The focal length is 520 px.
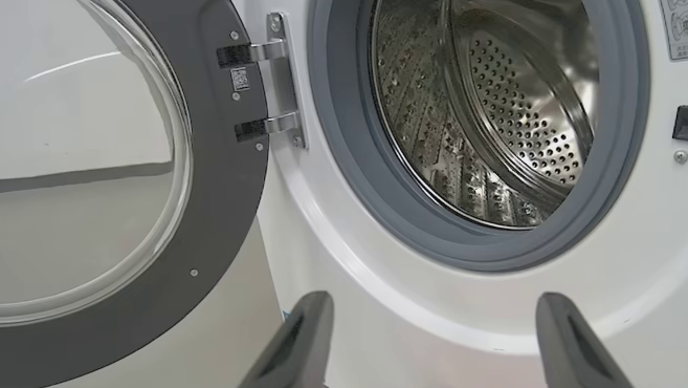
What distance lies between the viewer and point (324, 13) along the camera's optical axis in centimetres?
48.4

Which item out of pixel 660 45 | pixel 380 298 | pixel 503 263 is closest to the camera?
pixel 660 45

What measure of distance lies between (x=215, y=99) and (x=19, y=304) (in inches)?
9.57

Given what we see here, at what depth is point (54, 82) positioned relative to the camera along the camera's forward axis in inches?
16.95

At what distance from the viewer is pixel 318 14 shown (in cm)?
48.8

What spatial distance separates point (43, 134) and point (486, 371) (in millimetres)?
434

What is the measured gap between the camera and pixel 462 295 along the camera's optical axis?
0.492 m

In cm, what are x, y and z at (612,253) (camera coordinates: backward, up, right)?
(-36.3, -4.5, 20.3)

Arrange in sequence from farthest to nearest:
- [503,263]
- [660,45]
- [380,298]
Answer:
[380,298] → [503,263] → [660,45]

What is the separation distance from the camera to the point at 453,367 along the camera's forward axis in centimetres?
50.9

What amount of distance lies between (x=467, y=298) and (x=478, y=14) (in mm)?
386

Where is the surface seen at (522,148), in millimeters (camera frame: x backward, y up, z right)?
(-708, 65, 253)

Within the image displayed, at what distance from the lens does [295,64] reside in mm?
538

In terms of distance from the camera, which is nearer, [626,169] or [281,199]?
[626,169]

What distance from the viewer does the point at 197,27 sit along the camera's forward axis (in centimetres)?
48.5

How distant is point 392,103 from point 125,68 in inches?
10.76

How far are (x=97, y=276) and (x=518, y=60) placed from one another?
0.550m

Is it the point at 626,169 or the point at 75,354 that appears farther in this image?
the point at 75,354

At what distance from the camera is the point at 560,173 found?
68.6cm

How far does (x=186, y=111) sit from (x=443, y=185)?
0.929 feet

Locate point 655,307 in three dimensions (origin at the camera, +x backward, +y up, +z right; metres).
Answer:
(-0.331, -0.080, 0.219)

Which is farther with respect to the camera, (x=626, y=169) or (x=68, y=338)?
(x=68, y=338)

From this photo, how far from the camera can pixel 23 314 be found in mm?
466
